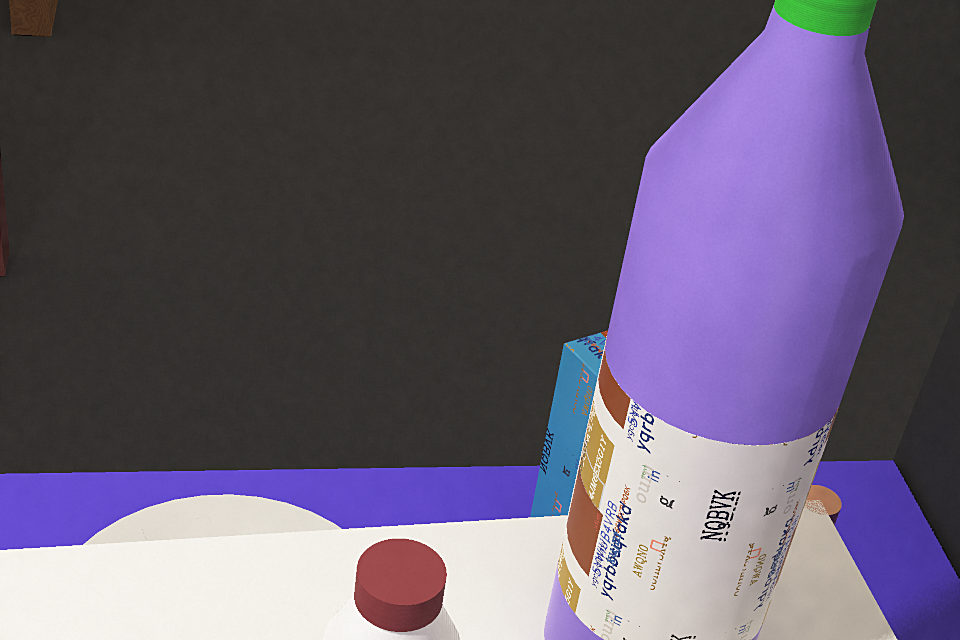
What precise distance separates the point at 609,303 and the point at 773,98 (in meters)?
1.834

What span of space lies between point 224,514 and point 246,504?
0.016 meters

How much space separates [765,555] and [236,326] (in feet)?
5.397

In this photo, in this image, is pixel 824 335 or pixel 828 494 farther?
pixel 828 494

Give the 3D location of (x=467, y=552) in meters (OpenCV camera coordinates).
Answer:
(-0.006, 0.106, 0.652)

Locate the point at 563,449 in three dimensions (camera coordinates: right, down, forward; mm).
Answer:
(50, 78, 861)

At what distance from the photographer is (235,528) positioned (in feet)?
2.990

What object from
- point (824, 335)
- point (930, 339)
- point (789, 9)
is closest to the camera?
point (789, 9)

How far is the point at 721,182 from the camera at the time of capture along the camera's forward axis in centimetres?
45.1

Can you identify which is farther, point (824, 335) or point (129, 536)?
point (129, 536)

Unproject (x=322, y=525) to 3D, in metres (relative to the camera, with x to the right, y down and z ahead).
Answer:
(-0.101, 0.131, 0.916)

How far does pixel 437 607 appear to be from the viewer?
0.474m

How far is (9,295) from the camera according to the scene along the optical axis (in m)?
2.106

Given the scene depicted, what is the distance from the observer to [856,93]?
0.445m

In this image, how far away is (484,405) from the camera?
2034 millimetres

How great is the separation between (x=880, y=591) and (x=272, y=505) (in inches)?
15.94

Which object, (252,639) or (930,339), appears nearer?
(252,639)

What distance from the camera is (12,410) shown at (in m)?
1.909

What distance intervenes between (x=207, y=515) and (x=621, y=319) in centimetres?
48.3

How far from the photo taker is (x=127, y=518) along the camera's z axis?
2.953 ft

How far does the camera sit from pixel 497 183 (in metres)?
2.528

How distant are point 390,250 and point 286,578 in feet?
5.609

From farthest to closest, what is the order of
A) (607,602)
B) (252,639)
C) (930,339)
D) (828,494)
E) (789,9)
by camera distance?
(930,339), (828,494), (252,639), (607,602), (789,9)
